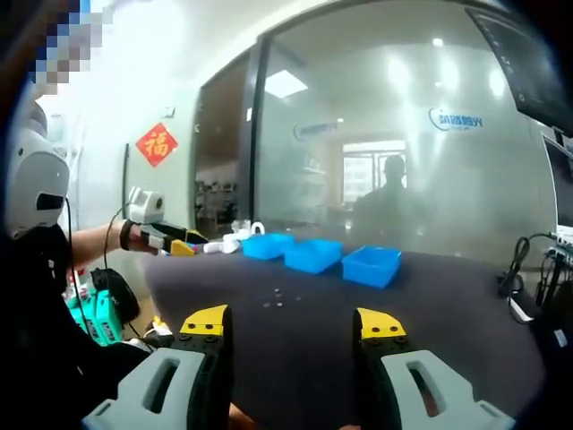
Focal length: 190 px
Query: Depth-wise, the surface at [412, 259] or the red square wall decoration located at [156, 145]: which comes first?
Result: The surface at [412, 259] is closer.
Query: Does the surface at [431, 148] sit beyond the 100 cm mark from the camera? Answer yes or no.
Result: no
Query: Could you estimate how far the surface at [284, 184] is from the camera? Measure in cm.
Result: 98.0 cm, roughly.
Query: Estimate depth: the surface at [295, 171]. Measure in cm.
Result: 92.8 cm from the camera.
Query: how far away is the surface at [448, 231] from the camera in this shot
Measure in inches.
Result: That's 21.0 in.
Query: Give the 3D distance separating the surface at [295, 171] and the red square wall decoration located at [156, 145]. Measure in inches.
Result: Estimated: 57.3 in.
